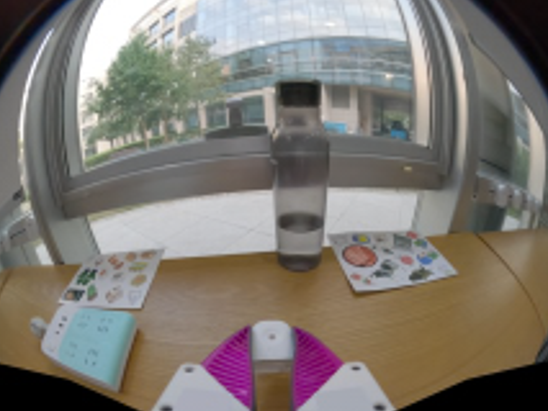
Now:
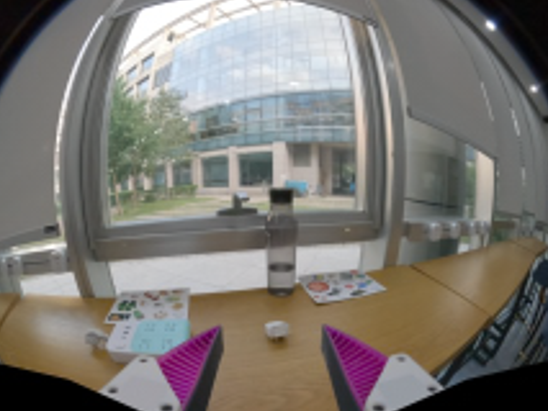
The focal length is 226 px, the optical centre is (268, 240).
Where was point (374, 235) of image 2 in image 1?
[438, 183]
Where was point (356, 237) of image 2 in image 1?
[415, 183]
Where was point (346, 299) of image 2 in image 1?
[401, 286]
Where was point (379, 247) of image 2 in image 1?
[445, 202]
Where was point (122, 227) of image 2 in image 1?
[87, 173]
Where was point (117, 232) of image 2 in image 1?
[85, 180]
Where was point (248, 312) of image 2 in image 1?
[235, 299]
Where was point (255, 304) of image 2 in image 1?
[252, 284]
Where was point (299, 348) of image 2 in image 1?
hidden
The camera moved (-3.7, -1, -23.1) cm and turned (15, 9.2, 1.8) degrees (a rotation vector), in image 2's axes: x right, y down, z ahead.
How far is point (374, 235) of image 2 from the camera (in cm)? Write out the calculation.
Match in image 1: (438, 183)
Lens distortion: too large to triangulate
Depth: about 69.0 cm
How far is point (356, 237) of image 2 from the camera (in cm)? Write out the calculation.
Match in image 1: (415, 183)
Lens distortion: too large to triangulate
Depth: about 67.2 cm
